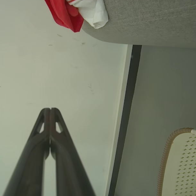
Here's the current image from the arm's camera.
The camera's distance to the seat at pixel 179,13 comes out to one hundred eighty-two millimetres.
Looking through the camera, the clothing at pixel 72,1 is about two hundred sixty-seven millimetres away.
The surface at 123,35 is at a depth of three hundred twelve millimetres.
The surface at 110,53 sits six hundred sixty millimetres from the camera.
Between the surface at 176,179 and the surface at 31,57, the object deeper in the scene is the surface at 31,57.
Between the surface at 179,187 and the surface at 134,50, the one that lies farther from the camera is the surface at 134,50.
The camera is separated from the surface at 144,153 by seven hundred twenty-nine millimetres.
In the real scene, the clothing at pixel 72,1 and the seat at pixel 179,13 are separated by one hundred sixty-six millimetres, point to point.
